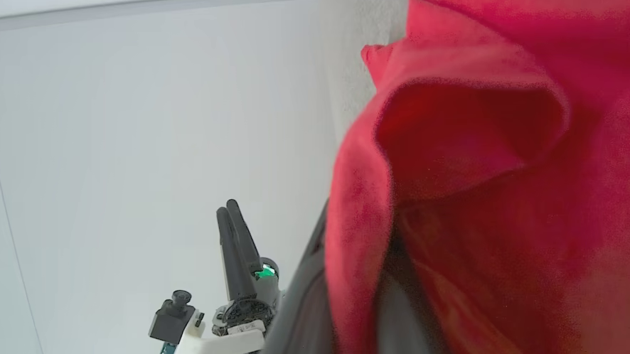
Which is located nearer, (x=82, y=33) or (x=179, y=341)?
(x=179, y=341)

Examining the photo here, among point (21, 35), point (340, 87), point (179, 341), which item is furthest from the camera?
point (21, 35)

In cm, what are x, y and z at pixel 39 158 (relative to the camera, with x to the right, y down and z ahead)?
(-62.1, -4.3, 83.2)

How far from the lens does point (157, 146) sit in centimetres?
83.9

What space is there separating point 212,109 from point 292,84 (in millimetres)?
195

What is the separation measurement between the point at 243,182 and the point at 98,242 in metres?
0.363

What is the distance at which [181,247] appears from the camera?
86.3cm

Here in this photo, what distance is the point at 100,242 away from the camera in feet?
2.807

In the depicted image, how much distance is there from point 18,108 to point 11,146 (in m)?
0.087

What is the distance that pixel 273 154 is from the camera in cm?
85.5

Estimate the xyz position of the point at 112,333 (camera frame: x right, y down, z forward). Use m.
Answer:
(-0.494, 0.382, 0.883)

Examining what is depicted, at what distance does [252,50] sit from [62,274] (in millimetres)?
694

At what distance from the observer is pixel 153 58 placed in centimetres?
82.1

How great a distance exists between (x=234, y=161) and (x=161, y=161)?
164 millimetres

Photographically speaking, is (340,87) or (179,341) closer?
(179,341)

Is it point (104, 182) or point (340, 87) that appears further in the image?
point (104, 182)

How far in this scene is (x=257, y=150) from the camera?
85.2 cm

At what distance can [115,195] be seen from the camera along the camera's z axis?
33.29 inches

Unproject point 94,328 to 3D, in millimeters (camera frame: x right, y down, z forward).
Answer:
(-535, 369, 879)

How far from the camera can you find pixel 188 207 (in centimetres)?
85.5

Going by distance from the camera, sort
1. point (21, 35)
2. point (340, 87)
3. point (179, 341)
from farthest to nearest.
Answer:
point (21, 35) → point (340, 87) → point (179, 341)

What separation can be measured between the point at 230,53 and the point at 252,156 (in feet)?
0.793

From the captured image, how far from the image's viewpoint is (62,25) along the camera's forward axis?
0.801 metres
